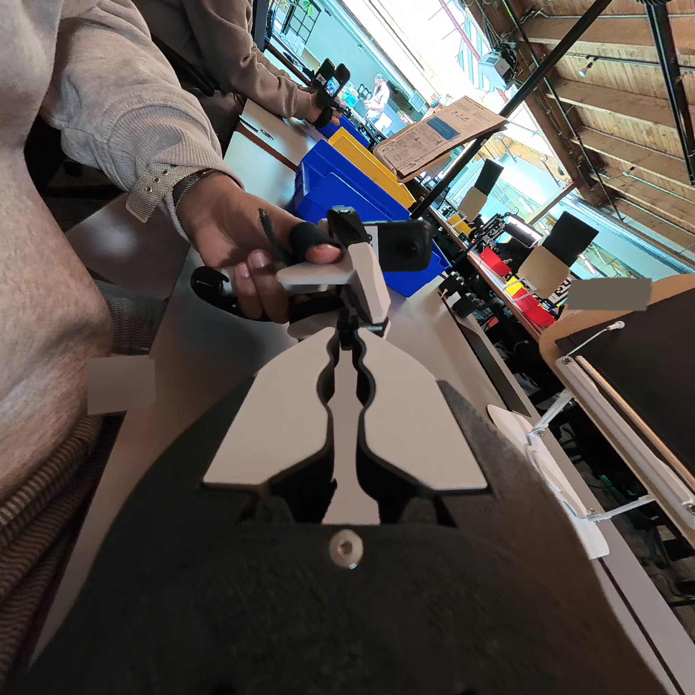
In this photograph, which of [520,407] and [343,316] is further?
[520,407]

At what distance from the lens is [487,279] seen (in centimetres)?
211.5

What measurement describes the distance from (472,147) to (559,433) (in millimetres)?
1877

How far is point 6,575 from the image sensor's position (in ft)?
0.448

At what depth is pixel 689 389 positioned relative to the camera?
33.8 centimetres

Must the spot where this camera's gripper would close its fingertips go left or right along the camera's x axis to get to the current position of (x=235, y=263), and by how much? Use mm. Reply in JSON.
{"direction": "left", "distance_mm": 88}

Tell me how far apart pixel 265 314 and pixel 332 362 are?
0.447ft

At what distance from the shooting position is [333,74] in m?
0.943

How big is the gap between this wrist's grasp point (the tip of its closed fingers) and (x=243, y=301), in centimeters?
10.3

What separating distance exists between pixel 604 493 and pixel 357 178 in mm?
3153

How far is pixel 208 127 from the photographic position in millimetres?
237

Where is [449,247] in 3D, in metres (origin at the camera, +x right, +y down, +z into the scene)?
(0.922, -0.906, 2.629)

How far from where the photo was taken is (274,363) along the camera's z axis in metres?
0.103

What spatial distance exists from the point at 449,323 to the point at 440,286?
20.1 cm

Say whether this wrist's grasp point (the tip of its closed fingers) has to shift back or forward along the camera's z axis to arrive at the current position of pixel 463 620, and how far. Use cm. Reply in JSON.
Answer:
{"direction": "back", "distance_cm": 10.3}

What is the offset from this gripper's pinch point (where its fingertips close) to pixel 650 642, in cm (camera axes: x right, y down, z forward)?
(36.9, 36.6, 20.9)

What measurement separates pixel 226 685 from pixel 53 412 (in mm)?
199

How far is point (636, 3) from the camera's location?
126.63 inches

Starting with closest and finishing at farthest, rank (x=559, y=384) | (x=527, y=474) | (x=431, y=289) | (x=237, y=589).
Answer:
1. (x=237, y=589)
2. (x=527, y=474)
3. (x=431, y=289)
4. (x=559, y=384)

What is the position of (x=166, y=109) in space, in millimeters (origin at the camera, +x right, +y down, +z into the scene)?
(-133, -175, 214)

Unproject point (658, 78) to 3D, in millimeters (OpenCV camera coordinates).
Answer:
(3945, -3421, 3701)

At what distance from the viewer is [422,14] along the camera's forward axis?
4.642 meters

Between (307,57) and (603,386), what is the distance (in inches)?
236.46

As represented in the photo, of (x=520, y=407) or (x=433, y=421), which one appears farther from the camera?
(x=520, y=407)

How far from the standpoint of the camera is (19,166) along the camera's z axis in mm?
192

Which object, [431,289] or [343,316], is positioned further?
[431,289]

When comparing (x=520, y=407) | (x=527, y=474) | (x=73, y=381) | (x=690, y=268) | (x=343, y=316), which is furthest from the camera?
(x=690, y=268)
